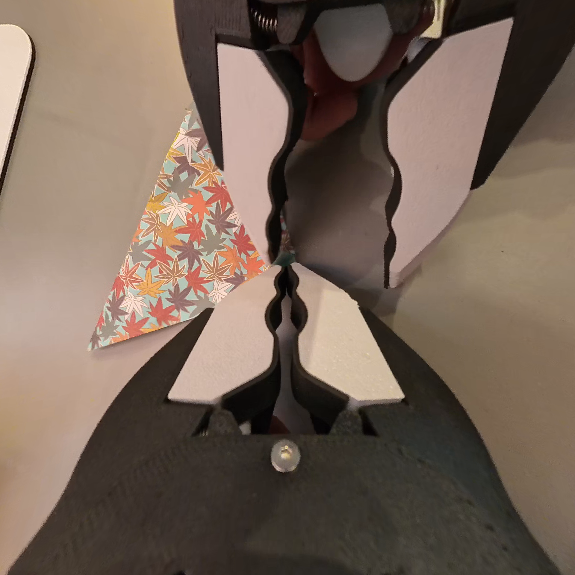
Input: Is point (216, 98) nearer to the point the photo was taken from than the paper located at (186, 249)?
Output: yes
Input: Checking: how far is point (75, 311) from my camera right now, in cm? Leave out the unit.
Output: 17.2
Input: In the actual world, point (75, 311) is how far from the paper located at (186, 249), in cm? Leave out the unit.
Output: 9.6
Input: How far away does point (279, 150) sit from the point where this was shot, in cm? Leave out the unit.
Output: 9.1
